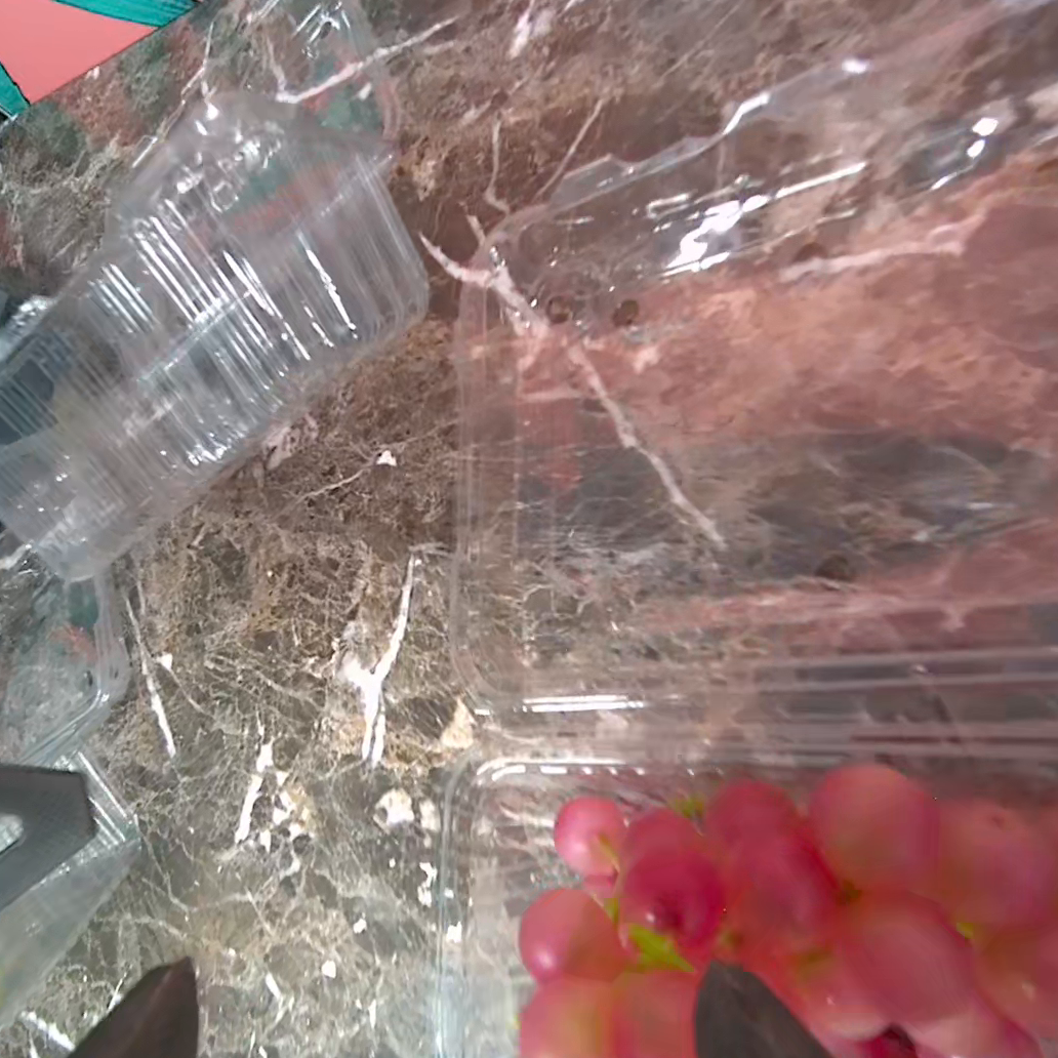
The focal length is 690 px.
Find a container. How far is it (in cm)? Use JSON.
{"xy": [943, 383], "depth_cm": 17.3}
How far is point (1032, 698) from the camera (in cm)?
15.4
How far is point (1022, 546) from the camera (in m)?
0.159
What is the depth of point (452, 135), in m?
0.275
